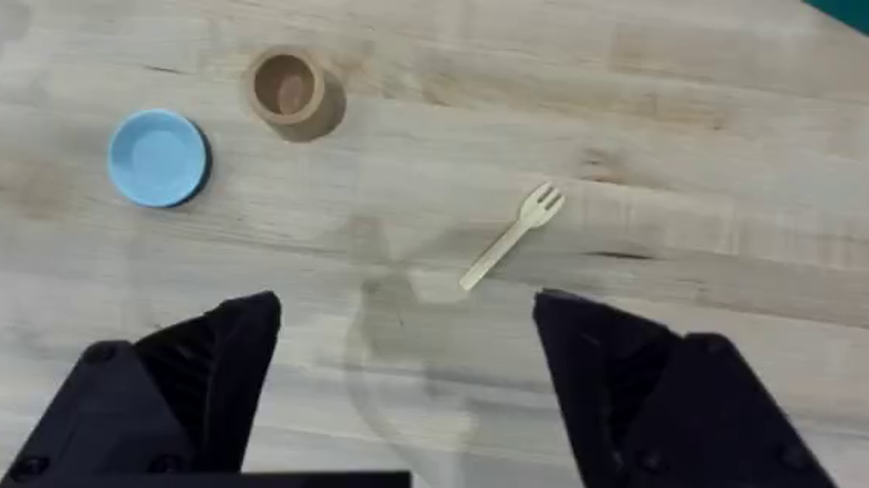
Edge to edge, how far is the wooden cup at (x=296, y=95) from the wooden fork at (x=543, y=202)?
16 centimetres
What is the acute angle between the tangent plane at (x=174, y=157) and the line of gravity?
89 deg
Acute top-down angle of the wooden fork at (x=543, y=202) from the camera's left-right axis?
44 deg
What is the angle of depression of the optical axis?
86 deg
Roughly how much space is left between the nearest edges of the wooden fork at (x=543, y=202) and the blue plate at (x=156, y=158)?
22 centimetres
